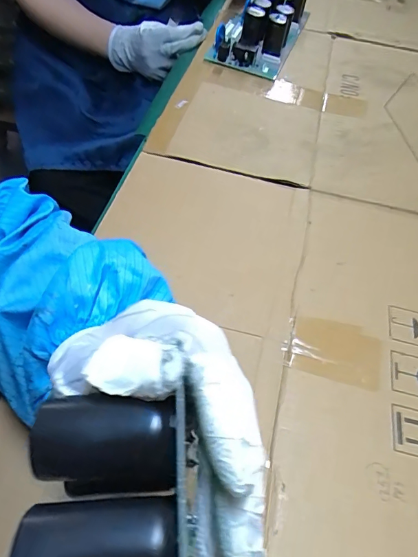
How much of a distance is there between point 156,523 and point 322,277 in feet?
0.968

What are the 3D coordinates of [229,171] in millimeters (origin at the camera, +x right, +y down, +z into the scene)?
(23, -124, 467)

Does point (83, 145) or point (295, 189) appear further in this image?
point (83, 145)

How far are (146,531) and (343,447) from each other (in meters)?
0.208

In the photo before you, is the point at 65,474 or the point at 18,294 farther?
the point at 18,294

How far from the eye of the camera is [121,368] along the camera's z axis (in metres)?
0.149

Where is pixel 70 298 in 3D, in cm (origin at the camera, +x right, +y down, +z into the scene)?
(-8.2, 1.1, 24.3)

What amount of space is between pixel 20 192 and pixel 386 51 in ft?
2.198

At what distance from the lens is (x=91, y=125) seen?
693 millimetres

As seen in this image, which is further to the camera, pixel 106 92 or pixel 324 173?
pixel 106 92

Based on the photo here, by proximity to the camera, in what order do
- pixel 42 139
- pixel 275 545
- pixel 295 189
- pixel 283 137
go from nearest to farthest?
1. pixel 275 545
2. pixel 295 189
3. pixel 283 137
4. pixel 42 139

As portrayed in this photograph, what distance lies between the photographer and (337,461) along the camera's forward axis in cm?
29.5

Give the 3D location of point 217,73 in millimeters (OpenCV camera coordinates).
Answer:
(13, -307, 596)

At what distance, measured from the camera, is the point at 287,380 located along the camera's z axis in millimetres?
331

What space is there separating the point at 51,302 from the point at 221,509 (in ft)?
0.507

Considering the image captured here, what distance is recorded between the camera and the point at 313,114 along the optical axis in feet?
1.797

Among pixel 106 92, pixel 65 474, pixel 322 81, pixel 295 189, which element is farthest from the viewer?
pixel 106 92

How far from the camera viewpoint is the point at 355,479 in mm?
290

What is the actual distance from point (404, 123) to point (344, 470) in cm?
45.6

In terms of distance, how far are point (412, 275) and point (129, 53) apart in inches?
22.68

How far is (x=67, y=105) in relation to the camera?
73.7 centimetres

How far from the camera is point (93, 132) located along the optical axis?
68.3cm

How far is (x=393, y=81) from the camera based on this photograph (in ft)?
2.023
